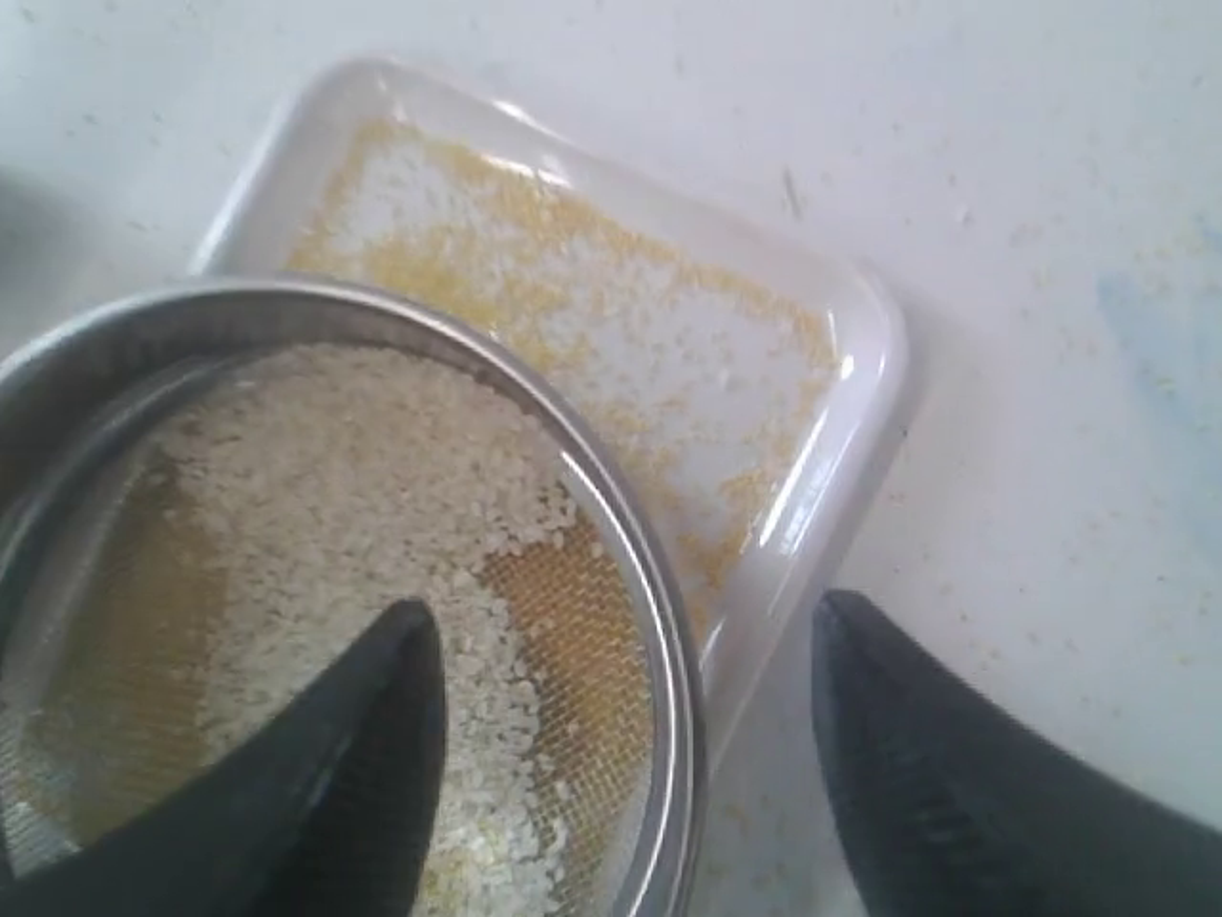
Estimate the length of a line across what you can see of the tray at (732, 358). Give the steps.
Physical size: about 20.6 cm
Opposite edges: (326, 73), (835, 563)
Apparent size = sqrt((835 - 326)^2 + (563 - 73)^2) = 707 px
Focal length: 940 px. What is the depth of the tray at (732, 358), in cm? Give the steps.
Distance = focal length * physical size / apparent size = 940 * 20.6 / 707 = 27.4 cm
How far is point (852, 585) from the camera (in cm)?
24.6
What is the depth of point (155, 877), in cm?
6.5
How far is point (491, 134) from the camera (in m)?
0.276
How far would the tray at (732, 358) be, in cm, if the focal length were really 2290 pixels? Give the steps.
Distance = focal length * physical size / apparent size = 2290 * 20.6 / 707 = 66.7 cm
